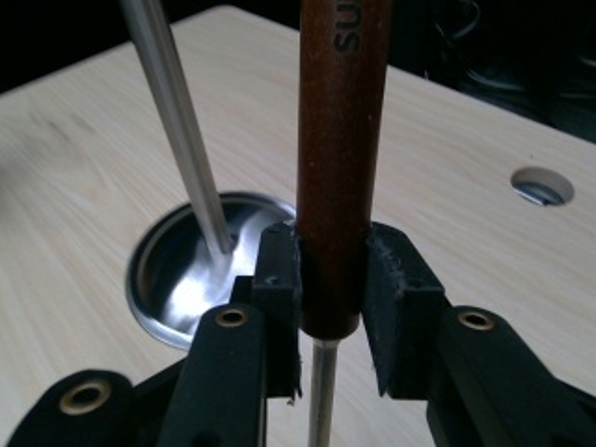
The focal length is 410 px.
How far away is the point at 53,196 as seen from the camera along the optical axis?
37.0 centimetres

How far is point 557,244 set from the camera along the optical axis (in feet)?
0.996

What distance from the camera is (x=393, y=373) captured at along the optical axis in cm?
7.5

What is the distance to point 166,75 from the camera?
19.0 centimetres

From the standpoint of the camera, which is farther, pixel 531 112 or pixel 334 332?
pixel 531 112

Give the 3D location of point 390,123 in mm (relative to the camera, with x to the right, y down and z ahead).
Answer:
(94, -101, 413)

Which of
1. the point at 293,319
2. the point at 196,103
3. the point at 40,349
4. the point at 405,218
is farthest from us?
the point at 196,103

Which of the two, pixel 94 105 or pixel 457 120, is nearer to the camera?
pixel 457 120

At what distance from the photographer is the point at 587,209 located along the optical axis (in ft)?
1.063

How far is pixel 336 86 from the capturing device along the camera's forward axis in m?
0.073

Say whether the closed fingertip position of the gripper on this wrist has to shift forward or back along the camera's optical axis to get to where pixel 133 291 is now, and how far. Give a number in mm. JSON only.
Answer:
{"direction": "forward", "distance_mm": 178}

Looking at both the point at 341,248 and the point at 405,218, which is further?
the point at 405,218

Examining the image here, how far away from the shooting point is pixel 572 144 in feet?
1.244

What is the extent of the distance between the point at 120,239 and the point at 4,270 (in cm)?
9.2

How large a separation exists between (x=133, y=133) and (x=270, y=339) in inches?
16.26

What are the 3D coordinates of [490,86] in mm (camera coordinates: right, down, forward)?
(796, -566, 1680)

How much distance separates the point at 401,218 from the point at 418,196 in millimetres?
30

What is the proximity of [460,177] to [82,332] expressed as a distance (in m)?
0.324

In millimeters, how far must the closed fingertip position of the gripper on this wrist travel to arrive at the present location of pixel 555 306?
235

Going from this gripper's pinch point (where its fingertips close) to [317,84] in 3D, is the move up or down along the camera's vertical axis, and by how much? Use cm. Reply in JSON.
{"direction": "up", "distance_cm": 3.2}

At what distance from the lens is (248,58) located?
0.521 m

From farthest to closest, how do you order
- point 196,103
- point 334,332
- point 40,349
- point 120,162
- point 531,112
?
point 531,112 → point 196,103 → point 120,162 → point 40,349 → point 334,332

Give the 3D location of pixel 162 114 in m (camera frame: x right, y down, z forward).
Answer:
(-0.070, -0.057, 0.209)

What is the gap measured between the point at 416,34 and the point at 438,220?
47.89 inches

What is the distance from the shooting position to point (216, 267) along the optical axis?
11.90 inches

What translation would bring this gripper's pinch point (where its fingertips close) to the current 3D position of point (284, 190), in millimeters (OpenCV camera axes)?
(-19, -35, 245)
